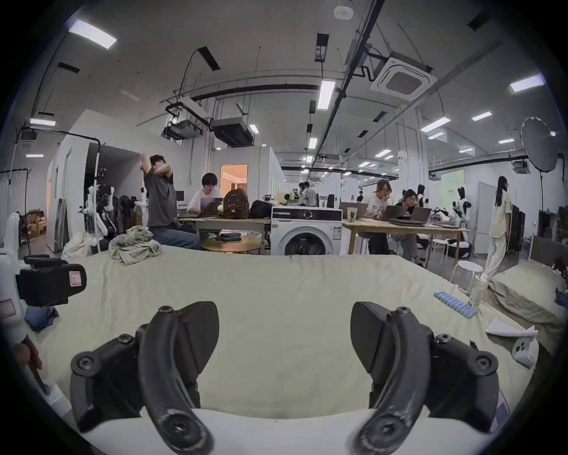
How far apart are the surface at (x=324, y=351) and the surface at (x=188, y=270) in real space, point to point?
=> 65 cm
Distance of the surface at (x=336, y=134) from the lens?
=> 752 cm
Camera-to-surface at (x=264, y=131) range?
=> 716 cm
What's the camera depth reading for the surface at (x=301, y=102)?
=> 559 cm
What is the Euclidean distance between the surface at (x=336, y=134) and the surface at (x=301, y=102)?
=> 278 cm
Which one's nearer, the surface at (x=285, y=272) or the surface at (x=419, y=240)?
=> the surface at (x=285, y=272)
